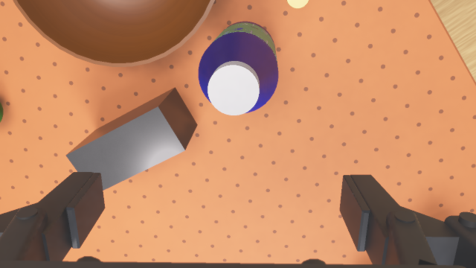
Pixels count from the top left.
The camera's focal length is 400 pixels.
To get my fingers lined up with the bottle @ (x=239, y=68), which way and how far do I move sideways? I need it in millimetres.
5 mm to the right
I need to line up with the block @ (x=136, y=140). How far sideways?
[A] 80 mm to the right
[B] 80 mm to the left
[B]
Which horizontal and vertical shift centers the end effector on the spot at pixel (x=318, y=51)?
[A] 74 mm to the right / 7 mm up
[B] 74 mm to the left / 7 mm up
[A]
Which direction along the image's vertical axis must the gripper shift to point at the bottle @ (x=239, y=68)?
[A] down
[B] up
[B]
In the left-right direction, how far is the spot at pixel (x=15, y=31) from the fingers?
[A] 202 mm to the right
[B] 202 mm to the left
[B]
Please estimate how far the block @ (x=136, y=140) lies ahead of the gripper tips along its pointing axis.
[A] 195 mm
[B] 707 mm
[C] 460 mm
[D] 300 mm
[A]
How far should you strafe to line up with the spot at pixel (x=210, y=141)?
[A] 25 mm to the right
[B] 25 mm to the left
[B]
